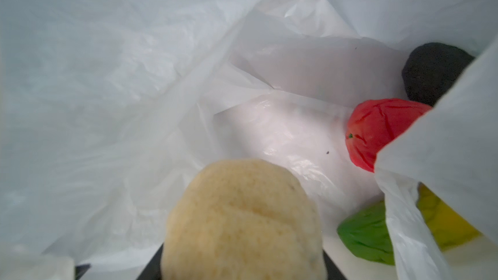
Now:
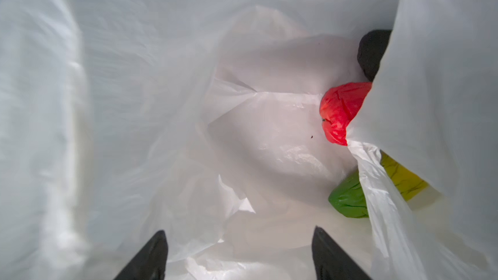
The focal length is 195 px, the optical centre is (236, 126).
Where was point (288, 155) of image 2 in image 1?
[296, 167]
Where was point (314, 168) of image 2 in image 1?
[323, 189]
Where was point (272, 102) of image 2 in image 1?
[289, 104]
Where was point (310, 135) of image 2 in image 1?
[327, 151]
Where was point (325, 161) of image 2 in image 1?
[338, 183]
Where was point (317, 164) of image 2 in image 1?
[328, 185]
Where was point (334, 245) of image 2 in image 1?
on the gripper
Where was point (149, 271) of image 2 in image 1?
on the gripper
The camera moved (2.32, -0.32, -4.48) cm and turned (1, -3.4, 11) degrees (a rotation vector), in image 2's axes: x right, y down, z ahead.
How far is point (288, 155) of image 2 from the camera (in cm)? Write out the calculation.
Match in image 1: (296, 167)
Lens distortion: small
With the camera's turn undone = (296, 167) rotated by (-1, 3.4, -11) degrees = (316, 158)
Parallax in x = 316 − 288 = 28 px
Pixels from centre = 316 − 236 = 80 px
Depth = (focal length × move right − pixels from centre × move ahead) ÷ parallax = (195 × 2.32 − 80 × (-4.48)) ÷ 28 = (452.4 − (-358.4)) ÷ 28 = 810.8 ÷ 28 = 29.0 cm
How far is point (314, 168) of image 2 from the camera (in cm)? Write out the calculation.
Match in image 1: (323, 189)
Lens distortion: small
With the camera's turn undone = (323, 189) rotated by (-1, 3.4, -11) degrees = (349, 175)
Parallax in x = 349 − 314 = 35 px
Pixels from centre = 349 − 236 = 113 px
Depth = (focal length × move right − pixels from centre × move ahead) ÷ parallax = (195 × 2.32 − 113 × (-4.48)) ÷ 35 = (452.4 − (-506.24)) ÷ 35 = 958.64 ÷ 35 = 27.4 cm
